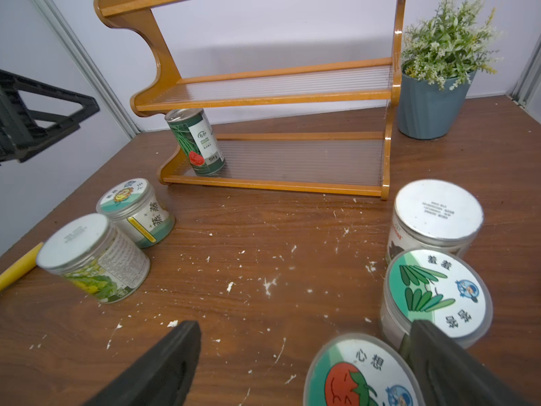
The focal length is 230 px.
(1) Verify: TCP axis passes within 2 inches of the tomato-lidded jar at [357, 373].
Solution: No.
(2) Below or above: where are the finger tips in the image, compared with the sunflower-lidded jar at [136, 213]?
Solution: Below.
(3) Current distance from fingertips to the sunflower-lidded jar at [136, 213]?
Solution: 38.1 centimeters.
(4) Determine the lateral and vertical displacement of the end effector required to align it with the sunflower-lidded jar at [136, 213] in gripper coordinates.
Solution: Left by 26.3 centimeters; down by 9.0 centimeters.
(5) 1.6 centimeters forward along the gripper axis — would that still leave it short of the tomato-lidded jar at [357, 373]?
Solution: Yes.
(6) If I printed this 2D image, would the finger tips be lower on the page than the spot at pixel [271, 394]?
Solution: No.
